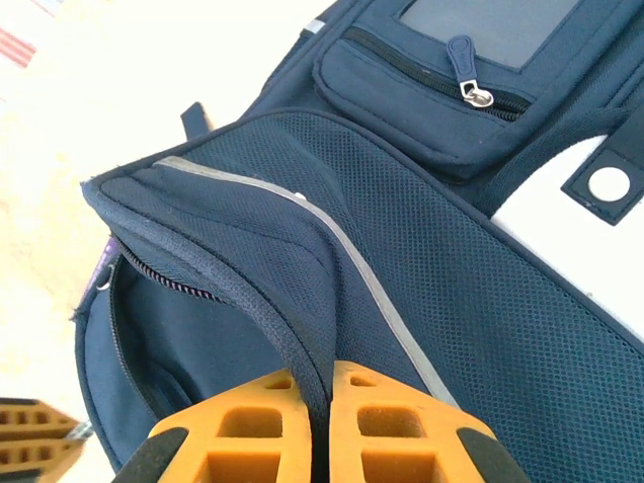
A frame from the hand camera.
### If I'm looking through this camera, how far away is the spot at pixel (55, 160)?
Roughly 467 mm from the viewpoint.

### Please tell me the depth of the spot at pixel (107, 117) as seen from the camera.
About 448 mm.

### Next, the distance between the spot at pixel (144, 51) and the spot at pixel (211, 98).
It's about 134 mm.

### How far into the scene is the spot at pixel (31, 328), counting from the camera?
I'd say 415 mm.

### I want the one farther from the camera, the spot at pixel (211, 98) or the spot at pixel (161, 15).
the spot at pixel (161, 15)

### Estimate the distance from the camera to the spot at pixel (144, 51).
Close to 451 mm.

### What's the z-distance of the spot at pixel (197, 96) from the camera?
401 mm from the camera.

